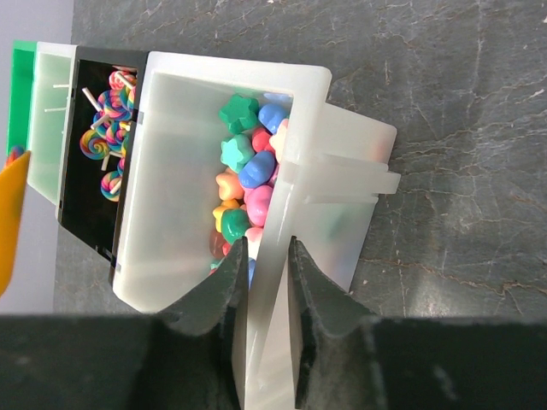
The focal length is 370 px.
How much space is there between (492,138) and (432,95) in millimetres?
34

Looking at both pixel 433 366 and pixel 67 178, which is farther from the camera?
pixel 67 178

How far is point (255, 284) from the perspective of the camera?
0.13 meters

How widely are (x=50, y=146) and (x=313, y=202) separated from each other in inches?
13.87

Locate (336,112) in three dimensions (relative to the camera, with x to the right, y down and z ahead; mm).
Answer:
(23, -34, 135)

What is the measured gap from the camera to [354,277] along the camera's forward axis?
0.20 m

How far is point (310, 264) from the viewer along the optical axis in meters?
0.11

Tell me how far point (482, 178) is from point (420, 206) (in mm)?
29

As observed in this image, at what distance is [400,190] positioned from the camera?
0.18 m

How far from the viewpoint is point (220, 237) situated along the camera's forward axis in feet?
0.81

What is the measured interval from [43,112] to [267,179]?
0.945ft

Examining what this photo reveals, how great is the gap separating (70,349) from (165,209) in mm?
194

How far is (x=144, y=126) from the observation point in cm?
19.6

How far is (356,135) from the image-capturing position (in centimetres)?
15.0

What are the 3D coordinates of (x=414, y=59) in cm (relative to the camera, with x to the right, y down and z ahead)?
(6.7, -6.9, 17.3)

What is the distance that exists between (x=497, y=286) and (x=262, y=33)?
0.666ft

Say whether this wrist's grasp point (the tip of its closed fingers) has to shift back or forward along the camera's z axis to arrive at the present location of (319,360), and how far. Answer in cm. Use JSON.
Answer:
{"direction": "back", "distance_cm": 9.2}

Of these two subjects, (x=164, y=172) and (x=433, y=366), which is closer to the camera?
(x=433, y=366)

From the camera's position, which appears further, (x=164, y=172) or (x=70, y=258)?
(x=70, y=258)

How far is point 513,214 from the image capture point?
0.14m

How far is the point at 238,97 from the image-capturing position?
0.697ft

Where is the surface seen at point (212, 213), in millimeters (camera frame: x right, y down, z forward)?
(-40, 5, 244)

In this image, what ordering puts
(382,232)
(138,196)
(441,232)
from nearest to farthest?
(441,232)
(382,232)
(138,196)

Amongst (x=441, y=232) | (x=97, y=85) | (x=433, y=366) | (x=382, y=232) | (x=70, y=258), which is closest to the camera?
(x=433, y=366)

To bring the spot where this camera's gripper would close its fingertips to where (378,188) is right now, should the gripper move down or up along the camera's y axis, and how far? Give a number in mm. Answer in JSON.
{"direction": "up", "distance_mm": 25}

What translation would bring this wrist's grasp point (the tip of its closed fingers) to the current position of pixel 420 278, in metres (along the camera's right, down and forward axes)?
(0.070, 0.017, 0.022)

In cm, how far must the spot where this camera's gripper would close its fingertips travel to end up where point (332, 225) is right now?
3.1
